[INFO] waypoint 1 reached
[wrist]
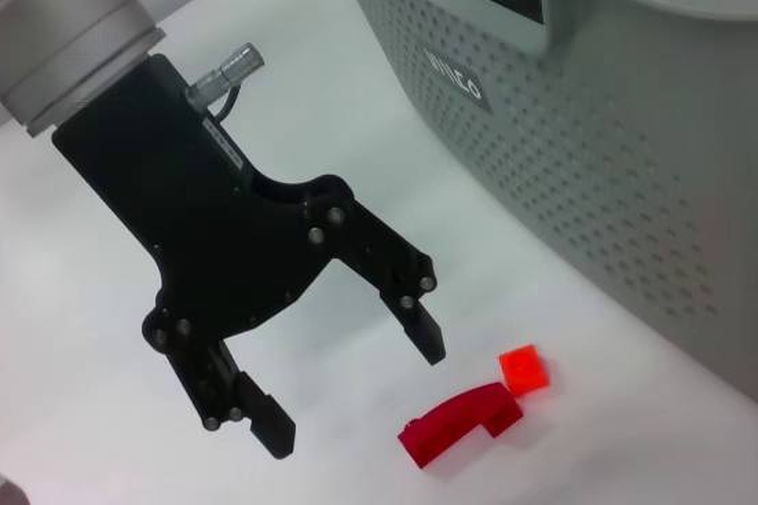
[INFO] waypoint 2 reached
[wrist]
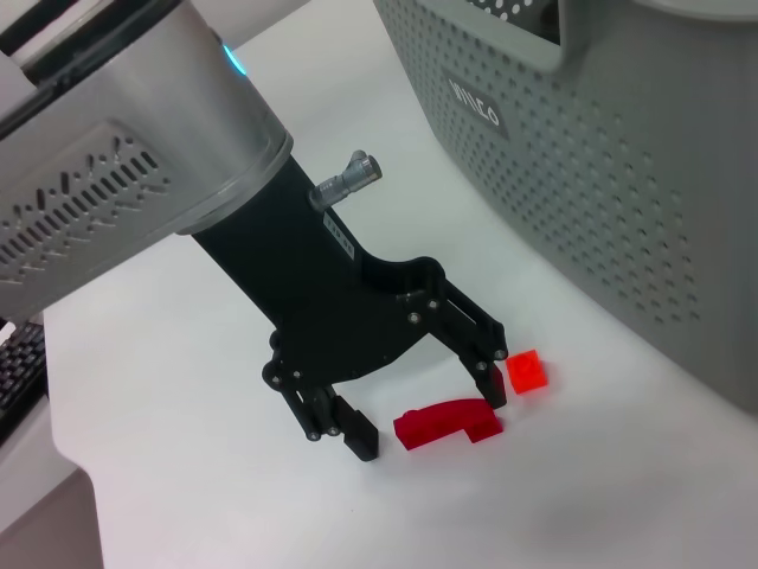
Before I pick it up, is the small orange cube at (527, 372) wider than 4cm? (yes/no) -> no
